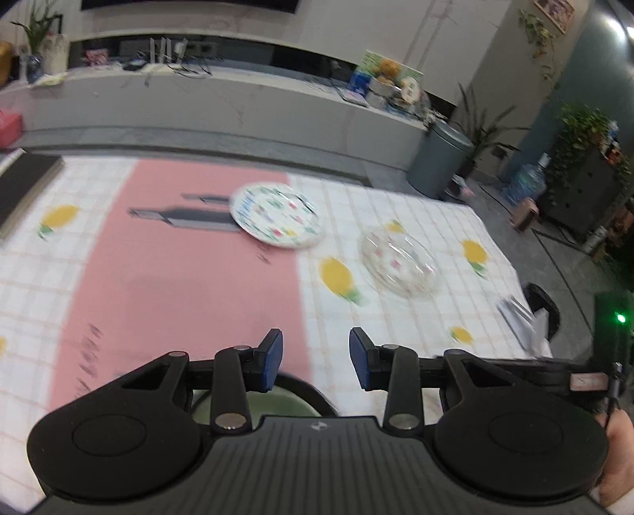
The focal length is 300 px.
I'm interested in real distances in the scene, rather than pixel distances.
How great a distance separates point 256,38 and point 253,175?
1.250 m

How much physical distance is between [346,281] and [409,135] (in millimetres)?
1407

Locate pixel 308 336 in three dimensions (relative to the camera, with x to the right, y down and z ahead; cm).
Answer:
(-1.1, 8.4, 34.0)

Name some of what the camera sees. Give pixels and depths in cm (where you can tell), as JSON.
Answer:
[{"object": "tablecloth", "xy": [178, 277], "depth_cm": 33.2}, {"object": "green indicator light", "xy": [620, 318]}]

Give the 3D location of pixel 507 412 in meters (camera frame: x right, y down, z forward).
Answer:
(0.046, 0.036, 0.054)

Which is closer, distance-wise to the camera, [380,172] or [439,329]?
[439,329]

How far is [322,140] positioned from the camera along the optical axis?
58.45 inches

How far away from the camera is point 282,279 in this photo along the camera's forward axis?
382mm

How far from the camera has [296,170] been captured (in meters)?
1.319

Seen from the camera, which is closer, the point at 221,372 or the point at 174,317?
the point at 221,372

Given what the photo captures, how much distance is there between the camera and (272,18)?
111.3 centimetres

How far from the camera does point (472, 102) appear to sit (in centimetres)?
153.8

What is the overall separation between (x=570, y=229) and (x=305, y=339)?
11.421 feet

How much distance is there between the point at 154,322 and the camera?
0.286 metres

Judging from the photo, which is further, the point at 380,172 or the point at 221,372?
the point at 380,172

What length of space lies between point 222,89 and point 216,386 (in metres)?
1.469

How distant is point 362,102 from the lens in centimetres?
141.5

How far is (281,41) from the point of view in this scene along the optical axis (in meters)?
1.230
